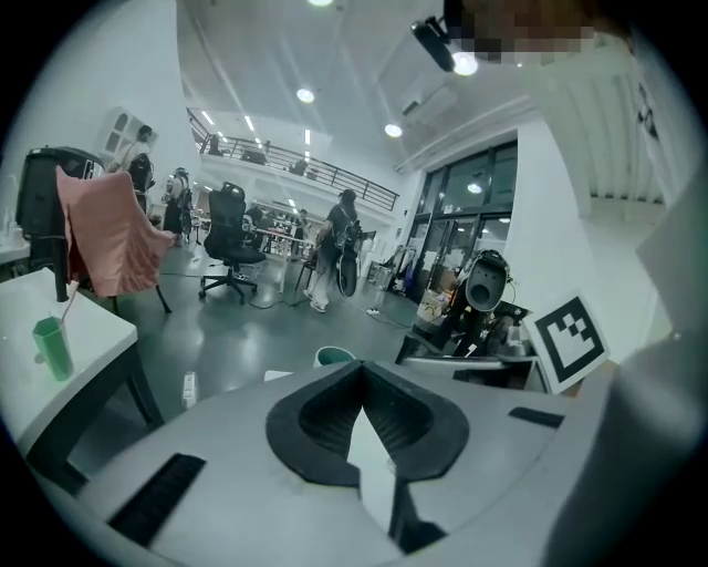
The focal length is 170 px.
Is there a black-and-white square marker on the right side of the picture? Yes, a black-and-white square marker is on the right side.
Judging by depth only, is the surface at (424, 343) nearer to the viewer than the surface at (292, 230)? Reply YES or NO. YES
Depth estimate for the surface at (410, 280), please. 4.71 metres
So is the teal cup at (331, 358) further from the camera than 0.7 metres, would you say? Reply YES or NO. NO
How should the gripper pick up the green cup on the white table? Grip it gently around its sides and keep it upright so that the thin stick inside doesn't fall out.
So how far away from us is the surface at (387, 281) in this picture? 4.89 metres
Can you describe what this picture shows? A wide-angle view past a dark gripper shows a large bright room with a white table holding a green cup, a chair draped in pink cloth, a black office chair, several people and an upper level with a railing.
